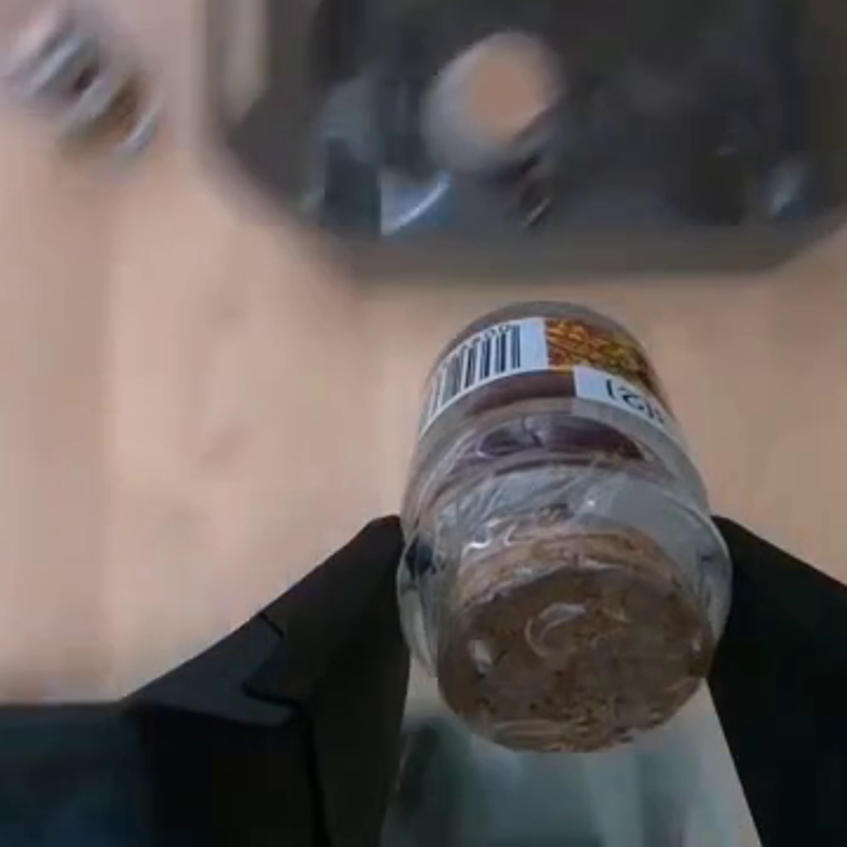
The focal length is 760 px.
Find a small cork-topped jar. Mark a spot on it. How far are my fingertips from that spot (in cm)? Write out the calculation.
Where the fingertips would meet: pixel (552, 564), depth ≈ 11.0 cm
Small cork-topped jar: pixel (565, 563), depth ≈ 7.6 cm
Forward = object depth - fingertip depth = 7.6 - 11.0 = -3.4 cm
Right of the fingertips ≈ -0.2 cm
Down from the fingertips ≈ -0.6 cm
Distance = √(forward² + right² + down²) = √((-3.4)² + (-0.2)² + (-0.6)²) = 3.5 cm
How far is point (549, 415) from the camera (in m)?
0.091
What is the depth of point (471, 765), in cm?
24.5
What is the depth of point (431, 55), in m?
0.283
